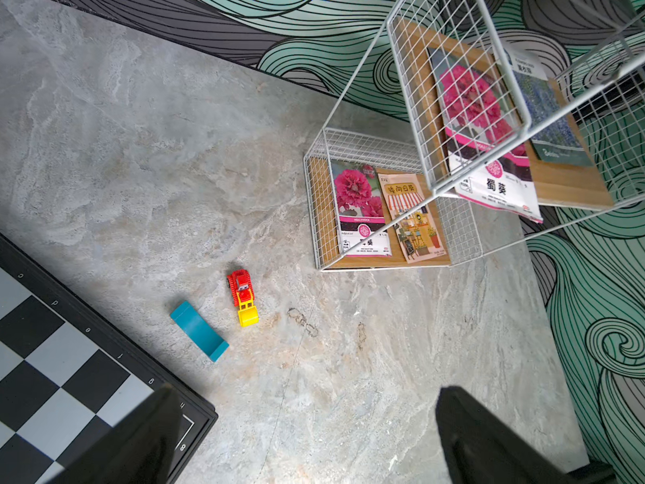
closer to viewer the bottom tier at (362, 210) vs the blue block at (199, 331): The blue block.
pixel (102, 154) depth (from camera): 35.1 centimetres.
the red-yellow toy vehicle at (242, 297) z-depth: 35.9 centimetres.
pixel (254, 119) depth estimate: 47.8 centimetres.
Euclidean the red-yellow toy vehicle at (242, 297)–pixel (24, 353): 21.2 centimetres.
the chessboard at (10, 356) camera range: 23.2 centimetres.
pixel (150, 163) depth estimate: 37.5 centimetres.
